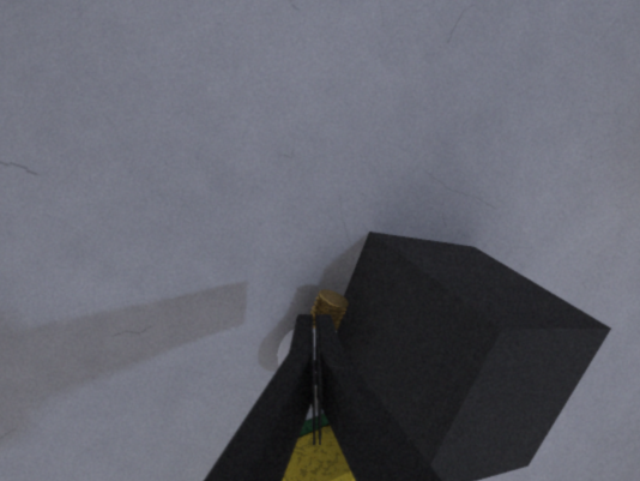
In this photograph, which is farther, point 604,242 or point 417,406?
point 604,242

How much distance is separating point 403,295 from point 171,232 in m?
0.080

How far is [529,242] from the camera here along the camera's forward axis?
0.779 feet

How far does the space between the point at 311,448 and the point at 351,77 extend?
14.9 centimetres

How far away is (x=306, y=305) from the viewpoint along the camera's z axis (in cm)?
18.1

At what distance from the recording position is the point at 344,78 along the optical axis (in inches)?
5.72

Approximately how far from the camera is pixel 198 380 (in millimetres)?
170

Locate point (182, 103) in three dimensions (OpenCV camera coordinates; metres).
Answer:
(-0.037, -0.037, 0.124)

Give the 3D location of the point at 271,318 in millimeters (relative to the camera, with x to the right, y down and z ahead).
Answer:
(-18, 29, 175)

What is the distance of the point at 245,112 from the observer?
13.4 centimetres

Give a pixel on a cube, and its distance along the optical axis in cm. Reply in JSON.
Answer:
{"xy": [463, 352], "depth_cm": 14.1}

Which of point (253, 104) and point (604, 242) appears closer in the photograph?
point (253, 104)

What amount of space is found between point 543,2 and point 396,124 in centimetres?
7.3

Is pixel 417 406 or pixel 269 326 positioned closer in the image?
pixel 417 406

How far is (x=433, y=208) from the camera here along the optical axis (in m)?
0.192

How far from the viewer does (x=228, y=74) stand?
0.127 m

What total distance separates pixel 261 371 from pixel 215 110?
4.10 inches

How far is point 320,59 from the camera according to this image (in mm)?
138
